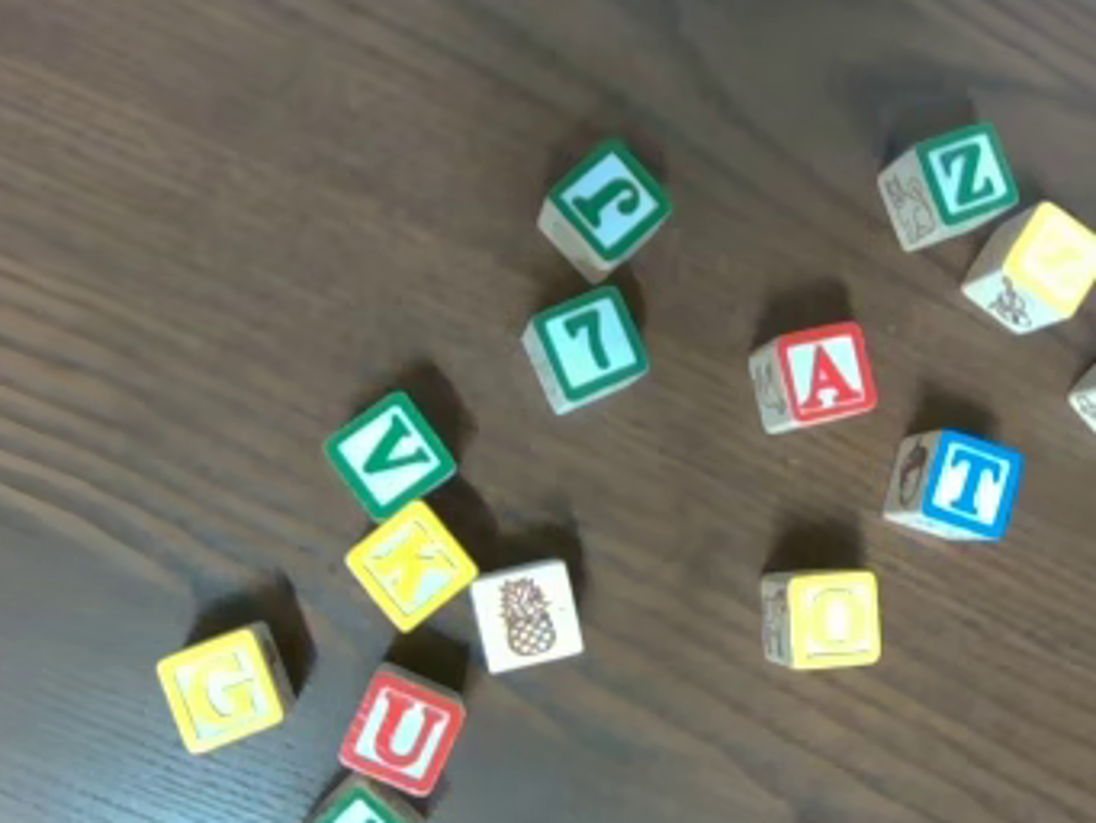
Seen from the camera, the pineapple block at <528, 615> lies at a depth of 32.5 cm.
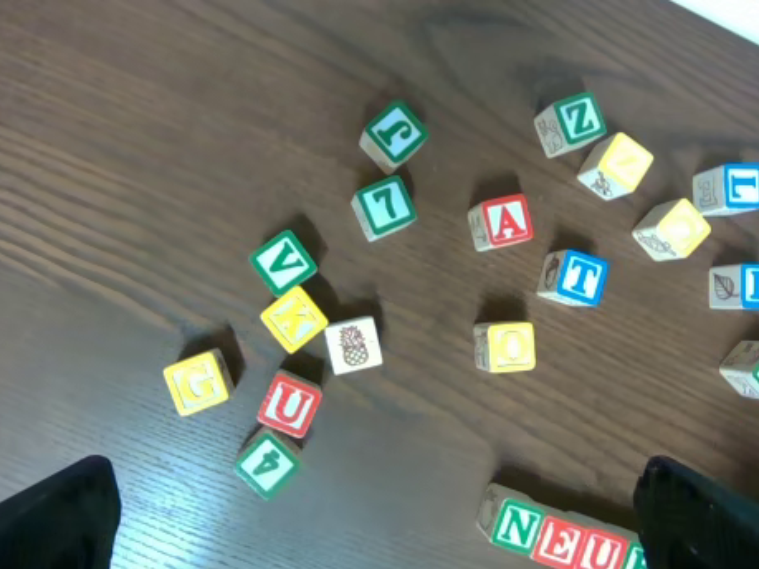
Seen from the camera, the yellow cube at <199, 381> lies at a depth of 31.3 cm.
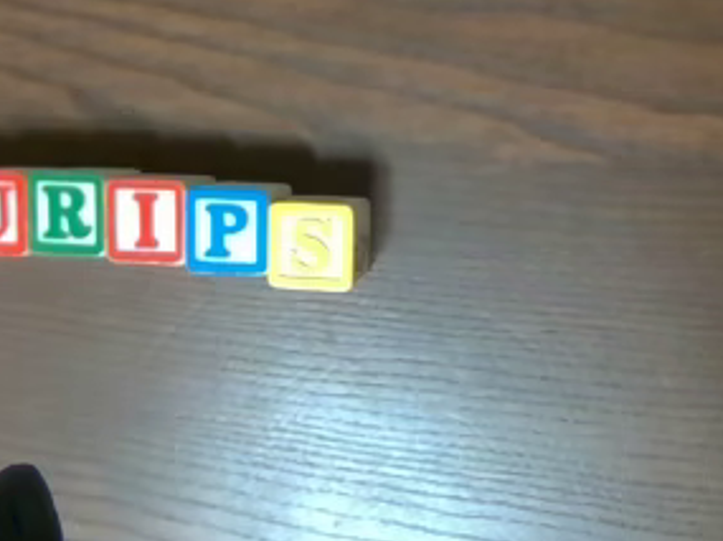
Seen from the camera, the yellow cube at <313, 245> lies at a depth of 28.5 cm.
